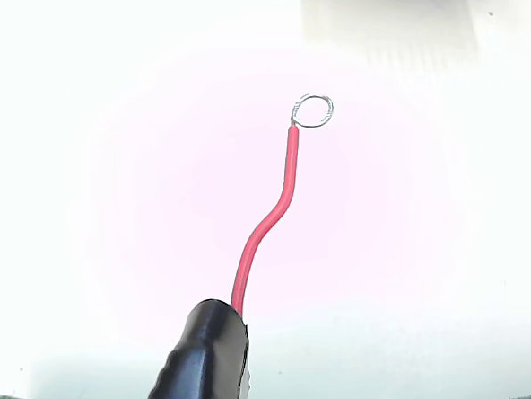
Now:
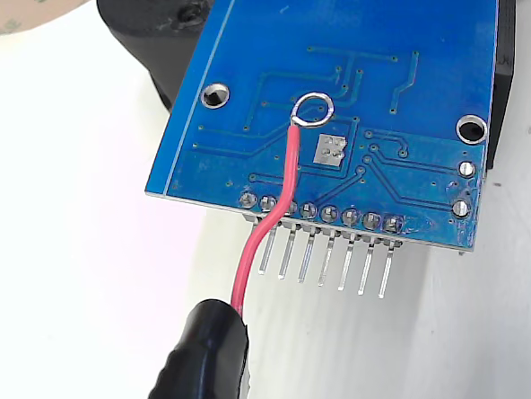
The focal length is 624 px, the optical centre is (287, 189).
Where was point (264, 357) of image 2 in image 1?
[367, 77]
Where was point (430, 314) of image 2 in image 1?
[469, 35]
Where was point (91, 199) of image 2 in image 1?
[175, 13]
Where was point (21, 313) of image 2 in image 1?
[120, 110]
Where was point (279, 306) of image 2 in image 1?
[365, 45]
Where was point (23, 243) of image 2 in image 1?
[109, 59]
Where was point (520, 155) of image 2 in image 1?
out of view
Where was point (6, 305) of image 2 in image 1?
[101, 111]
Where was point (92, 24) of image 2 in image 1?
out of view
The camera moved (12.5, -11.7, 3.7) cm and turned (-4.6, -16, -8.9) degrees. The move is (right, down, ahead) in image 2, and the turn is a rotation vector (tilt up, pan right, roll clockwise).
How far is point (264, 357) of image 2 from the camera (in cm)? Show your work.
Same point in image 1: (367, 77)
Lens distortion: too large to triangulate
Depth by eye: about 20.8 cm
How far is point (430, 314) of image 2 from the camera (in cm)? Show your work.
Same point in image 1: (469, 35)
Lens distortion: too large to triangulate
Depth by eye: about 20.0 cm
